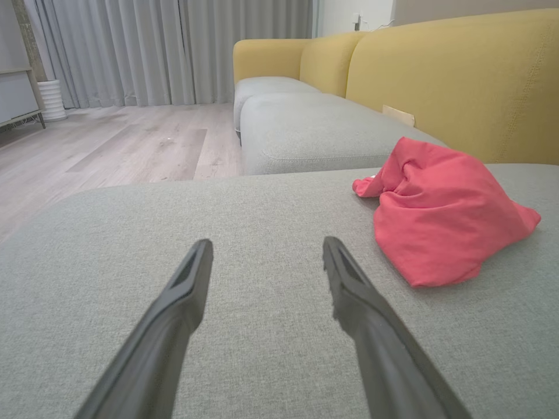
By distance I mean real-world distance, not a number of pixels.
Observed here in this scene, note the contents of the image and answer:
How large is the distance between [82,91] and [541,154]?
14.109 ft

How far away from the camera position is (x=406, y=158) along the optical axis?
12.48 inches

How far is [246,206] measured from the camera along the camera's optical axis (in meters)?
0.385

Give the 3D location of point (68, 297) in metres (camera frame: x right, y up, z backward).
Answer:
(-0.194, -0.081, -0.245)

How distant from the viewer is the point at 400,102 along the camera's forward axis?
44.98 inches

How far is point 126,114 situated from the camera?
3.029 metres

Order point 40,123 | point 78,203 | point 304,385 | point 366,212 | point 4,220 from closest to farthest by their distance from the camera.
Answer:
1. point 304,385
2. point 366,212
3. point 78,203
4. point 4,220
5. point 40,123

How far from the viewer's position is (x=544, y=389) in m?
0.192

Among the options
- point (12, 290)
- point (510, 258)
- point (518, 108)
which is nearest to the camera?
point (12, 290)

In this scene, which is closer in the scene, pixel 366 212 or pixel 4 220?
pixel 366 212

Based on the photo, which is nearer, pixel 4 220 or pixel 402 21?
pixel 4 220

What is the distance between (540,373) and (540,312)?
6.2 centimetres

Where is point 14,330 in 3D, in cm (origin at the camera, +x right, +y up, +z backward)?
(-22.2, -10.2, -21.5)

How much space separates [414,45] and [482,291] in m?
1.097

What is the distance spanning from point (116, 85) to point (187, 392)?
163.00 inches

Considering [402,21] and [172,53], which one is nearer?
[402,21]

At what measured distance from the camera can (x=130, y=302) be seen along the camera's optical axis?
24.0 cm

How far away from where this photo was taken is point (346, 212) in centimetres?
36.8

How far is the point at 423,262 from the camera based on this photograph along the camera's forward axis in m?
0.253

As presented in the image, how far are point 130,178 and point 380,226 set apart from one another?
1.493 meters

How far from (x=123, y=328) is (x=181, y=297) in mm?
188

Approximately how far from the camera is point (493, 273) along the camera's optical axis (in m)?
0.277

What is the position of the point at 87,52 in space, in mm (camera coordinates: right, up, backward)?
(-2257, 1857, -3226)
